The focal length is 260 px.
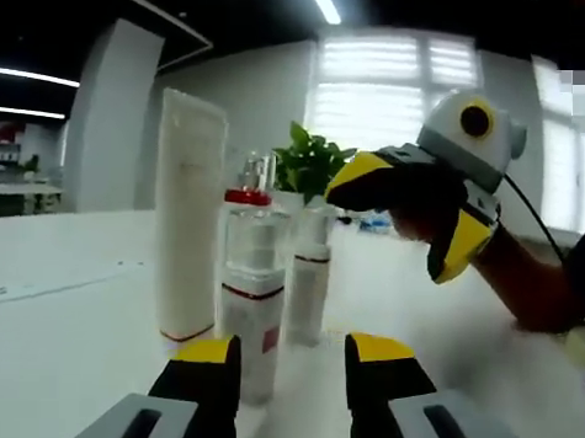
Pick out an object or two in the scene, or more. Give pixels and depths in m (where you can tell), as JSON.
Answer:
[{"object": "tall white tube", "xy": [190, 214], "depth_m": 0.147}, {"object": "green potted plant", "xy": [313, 158], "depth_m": 0.894}, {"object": "white table", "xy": [43, 337]}, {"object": "flat white sheet", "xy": [54, 282]}, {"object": "red collar", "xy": [246, 197], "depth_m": 0.228}, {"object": "red band", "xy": [253, 297]}]

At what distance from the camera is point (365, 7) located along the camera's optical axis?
2006mm

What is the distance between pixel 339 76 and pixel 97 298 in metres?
2.725

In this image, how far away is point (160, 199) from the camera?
13.4cm

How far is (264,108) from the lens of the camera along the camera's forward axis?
2.675m

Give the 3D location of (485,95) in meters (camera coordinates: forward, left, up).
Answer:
(1.758, -1.826, 1.155)

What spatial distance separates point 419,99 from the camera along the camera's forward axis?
2.076 metres

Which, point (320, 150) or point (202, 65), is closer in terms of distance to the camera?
point (320, 150)

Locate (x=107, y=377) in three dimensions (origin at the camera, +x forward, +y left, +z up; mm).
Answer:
(123, 127, -110)

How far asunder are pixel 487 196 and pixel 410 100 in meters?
2.461

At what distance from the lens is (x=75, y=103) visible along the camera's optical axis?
76.75 inches

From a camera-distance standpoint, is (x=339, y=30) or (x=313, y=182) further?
(x=339, y=30)

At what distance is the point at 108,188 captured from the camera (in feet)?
7.149

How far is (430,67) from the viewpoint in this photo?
1.992m

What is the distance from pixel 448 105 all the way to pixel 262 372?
0.228 m

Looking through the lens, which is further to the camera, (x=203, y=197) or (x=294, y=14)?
(x=294, y=14)

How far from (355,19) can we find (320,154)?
2.466 meters

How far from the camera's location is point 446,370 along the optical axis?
0.176m
